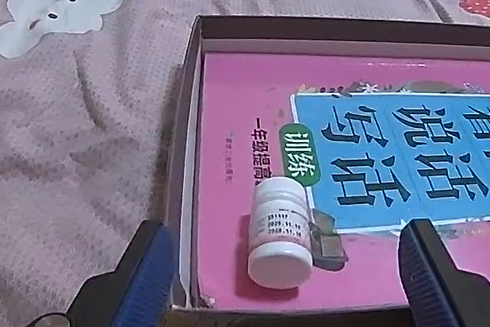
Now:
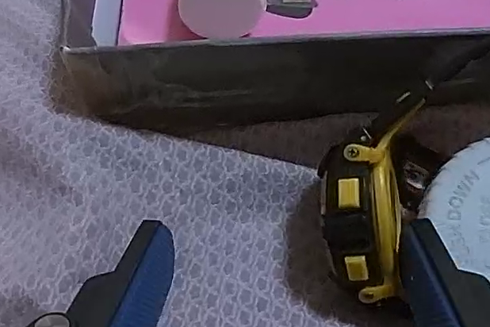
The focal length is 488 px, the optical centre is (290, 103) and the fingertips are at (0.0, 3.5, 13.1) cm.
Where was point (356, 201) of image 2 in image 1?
out of view
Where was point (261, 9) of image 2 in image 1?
[309, 273]
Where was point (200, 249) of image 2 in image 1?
out of view
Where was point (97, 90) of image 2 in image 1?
out of view
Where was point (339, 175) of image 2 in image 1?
out of view
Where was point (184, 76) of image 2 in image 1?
out of view
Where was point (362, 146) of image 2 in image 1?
out of view
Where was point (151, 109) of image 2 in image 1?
out of view
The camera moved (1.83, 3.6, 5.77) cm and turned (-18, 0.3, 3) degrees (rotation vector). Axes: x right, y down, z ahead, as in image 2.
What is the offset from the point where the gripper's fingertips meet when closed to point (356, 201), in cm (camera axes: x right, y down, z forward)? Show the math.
Same point in image 1: out of view, so can't triangulate
Depth ≈ 11.1 cm
Right of the camera = (x - centre x) · depth / focal length = (356 - 290) · 11.1 / 488 = 1.5 cm
Down from the camera = (y - centre y) · depth / focal length = (201 - 103) · 11.1 / 488 = 2.2 cm
From the fingertips = (right, down, depth) - fingertips = (1.5, 2.2, 11.1) - (0.0, 3.5, 13.1) = (1.5, -1.3, -2.0) cm
Between the fingers? maybe
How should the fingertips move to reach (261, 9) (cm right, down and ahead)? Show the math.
Same point in image 1: (309, 273)
Lens distortion: too large to triangulate
Depth ≈ 15.0 cm
Right of the camera = (x - centre x) · depth / focal length = (261 - 290) · 15.0 / 488 = -0.9 cm
Down from the camera = (y - centre y) · depth / focal length = (9 - 103) · 15.0 / 488 = -2.9 cm
From the fingertips = (right, down, depth) - fingertips = (-0.9, -2.9, 15.0) - (0.0, 3.5, 13.1) = (-0.9, -6.4, 1.9) cm
Between the fingers? no
